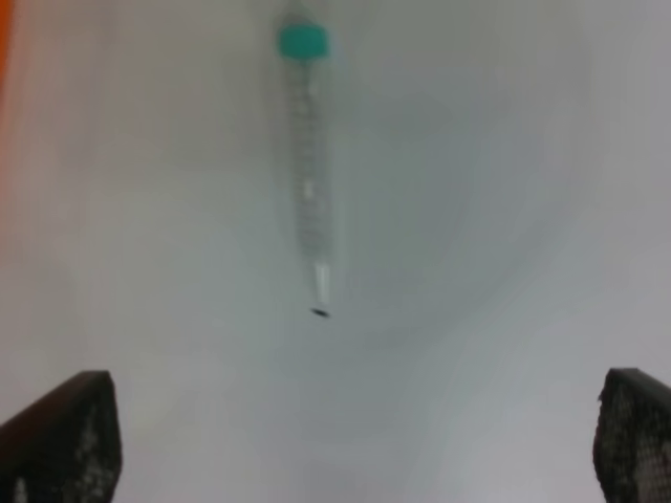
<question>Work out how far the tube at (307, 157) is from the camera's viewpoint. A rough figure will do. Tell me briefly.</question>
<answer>The estimated depth of the tube at (307, 157) from the camera is 0.27 meters.</answer>
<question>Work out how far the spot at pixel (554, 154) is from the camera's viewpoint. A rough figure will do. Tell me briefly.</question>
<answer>The estimated depth of the spot at pixel (554, 154) from the camera is 0.27 meters.</answer>
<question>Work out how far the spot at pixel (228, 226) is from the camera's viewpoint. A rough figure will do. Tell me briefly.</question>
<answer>The estimated depth of the spot at pixel (228, 226) from the camera is 0.27 meters.</answer>
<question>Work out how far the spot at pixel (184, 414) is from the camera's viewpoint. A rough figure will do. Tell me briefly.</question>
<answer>The estimated depth of the spot at pixel (184, 414) from the camera is 0.28 meters.</answer>
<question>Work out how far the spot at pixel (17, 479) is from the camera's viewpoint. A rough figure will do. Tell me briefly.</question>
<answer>The estimated depth of the spot at pixel (17, 479) from the camera is 0.08 meters.</answer>
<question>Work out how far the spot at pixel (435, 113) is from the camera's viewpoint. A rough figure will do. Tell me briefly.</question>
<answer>The estimated depth of the spot at pixel (435, 113) from the camera is 0.27 meters.</answer>
